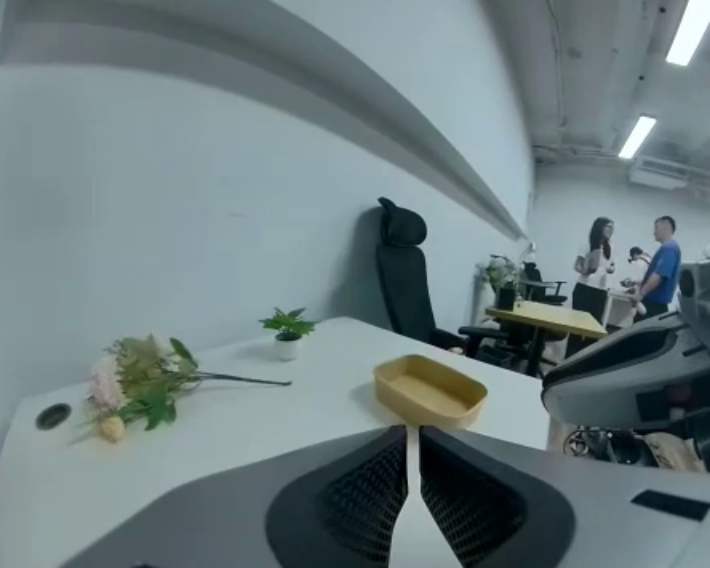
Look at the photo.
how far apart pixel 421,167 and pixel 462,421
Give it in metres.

1.151 metres

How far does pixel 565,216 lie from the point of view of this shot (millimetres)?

3424 millimetres

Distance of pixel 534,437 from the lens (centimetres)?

23.9 centimetres

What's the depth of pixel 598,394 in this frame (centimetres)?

7.6 centimetres

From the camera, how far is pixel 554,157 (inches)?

130.8 inches

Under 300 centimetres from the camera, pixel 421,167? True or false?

True

